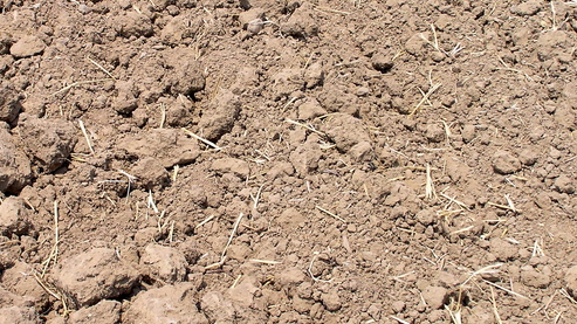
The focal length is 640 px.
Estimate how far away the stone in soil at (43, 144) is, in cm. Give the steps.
Opposite edges: (16, 131), (76, 131)
Physical span ≈ 24.5 cm
Span in pixels = 76 - 16 = 60 px
Depth = focal length · physical span / span in pixels = 640 · 24.5 / 60 = 261.3 cm
